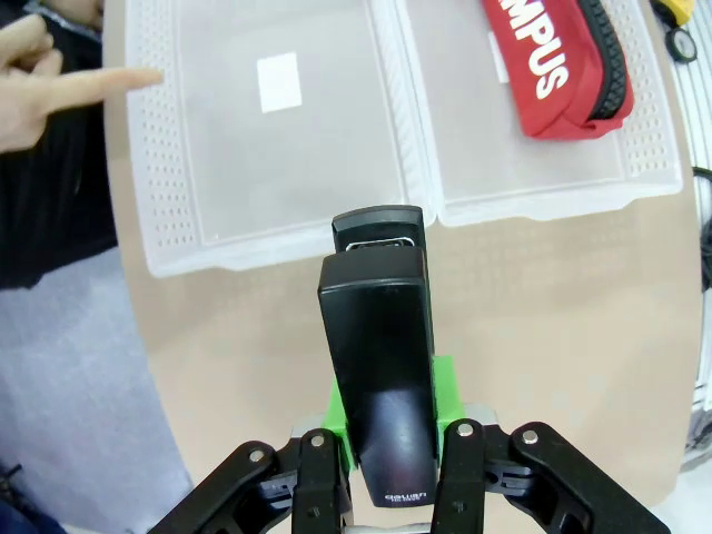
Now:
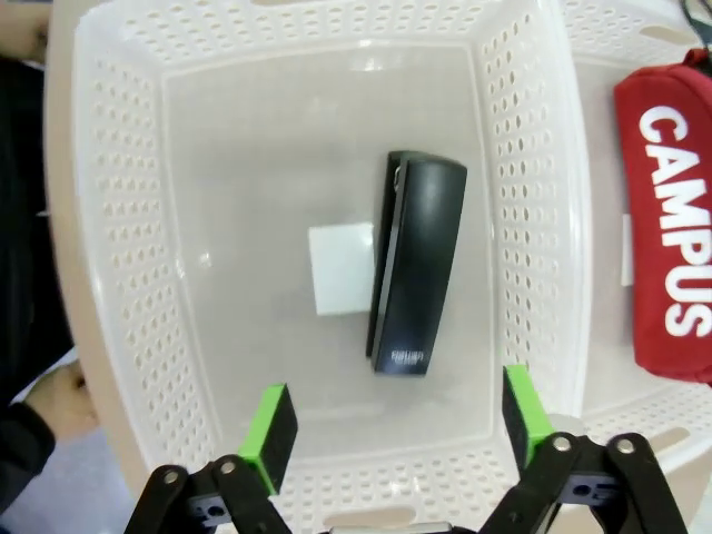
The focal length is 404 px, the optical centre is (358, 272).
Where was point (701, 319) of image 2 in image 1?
[559, 77]
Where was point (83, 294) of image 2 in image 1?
[120, 130]
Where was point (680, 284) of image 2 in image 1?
[539, 62]
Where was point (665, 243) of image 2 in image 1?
[519, 37]
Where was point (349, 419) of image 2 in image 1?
[290, 189]
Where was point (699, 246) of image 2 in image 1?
[543, 29]
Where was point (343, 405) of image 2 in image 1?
[284, 177]
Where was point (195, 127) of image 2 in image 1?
[194, 21]
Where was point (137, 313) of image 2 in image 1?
[150, 101]
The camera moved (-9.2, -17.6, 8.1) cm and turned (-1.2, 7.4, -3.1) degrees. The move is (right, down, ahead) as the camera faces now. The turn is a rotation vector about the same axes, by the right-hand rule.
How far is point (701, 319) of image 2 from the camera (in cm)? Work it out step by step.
Match in image 1: (559, 77)
Lens distortion: too large to triangulate
Depth ≈ 18.8 cm
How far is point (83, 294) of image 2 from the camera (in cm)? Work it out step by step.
Match in image 1: (120, 130)
Lens distortion: too large to triangulate
Depth ≈ 21.9 cm
